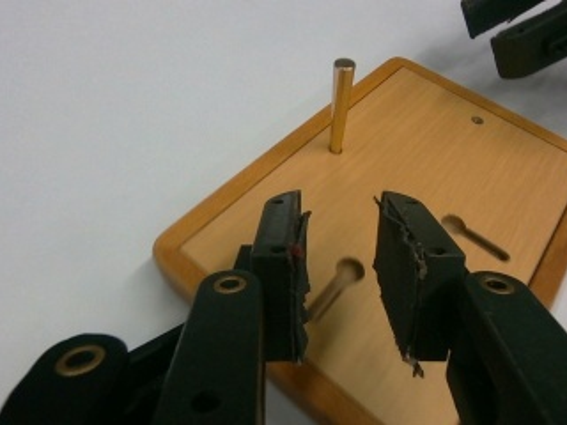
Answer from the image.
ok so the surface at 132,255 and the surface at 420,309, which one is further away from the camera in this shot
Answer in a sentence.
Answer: Of the surface at 132,255 and the surface at 420,309, the camera is farther from the surface at 132,255.
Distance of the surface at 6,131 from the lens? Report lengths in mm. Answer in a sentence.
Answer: The depth of the surface at 6,131 is 187mm.
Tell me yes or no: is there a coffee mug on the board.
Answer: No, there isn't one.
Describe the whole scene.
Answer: A robot gripper with worn black jaws is held over a light wooden board with a raised, darker rim, which rests on a plain pale surface. A shiny metal peg stands in the board, which also has a small hole and two keyhole-shaped recesses. Part of another black gripper-like device shows at the top right.
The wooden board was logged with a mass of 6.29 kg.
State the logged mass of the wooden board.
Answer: The wooden board's logged mass is 6.29 kg.
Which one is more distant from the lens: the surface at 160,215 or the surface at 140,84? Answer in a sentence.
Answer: When the surface at 160,215 and the surface at 140,84 are compared by camera distance, the farther is the surface at 140,84.
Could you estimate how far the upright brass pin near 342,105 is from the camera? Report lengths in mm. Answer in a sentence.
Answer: From the lens, the upright brass pin near 342,105 is about 144mm away.
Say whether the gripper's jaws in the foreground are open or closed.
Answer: The jaws are open, with a clear gap between them.
